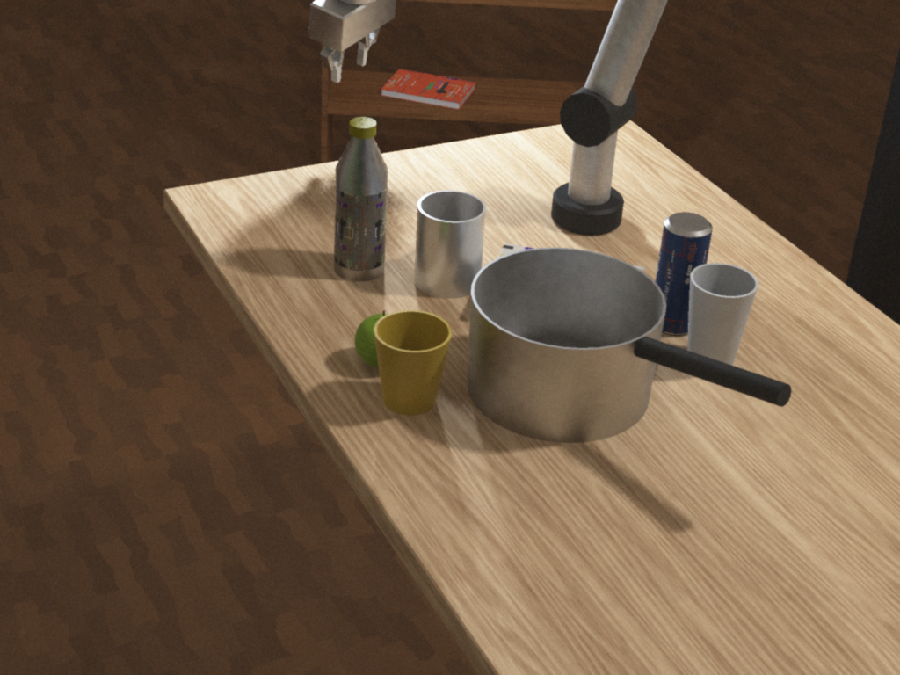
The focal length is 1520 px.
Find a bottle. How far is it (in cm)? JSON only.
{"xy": [360, 206], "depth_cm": 172.3}
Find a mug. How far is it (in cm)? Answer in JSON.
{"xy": [448, 243], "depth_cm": 171.7}
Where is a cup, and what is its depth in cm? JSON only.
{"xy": [411, 369], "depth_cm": 151.8}
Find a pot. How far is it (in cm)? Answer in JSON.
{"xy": [577, 317], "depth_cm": 167.6}
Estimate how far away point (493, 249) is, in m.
1.860
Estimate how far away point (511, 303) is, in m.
1.653
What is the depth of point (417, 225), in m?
1.738
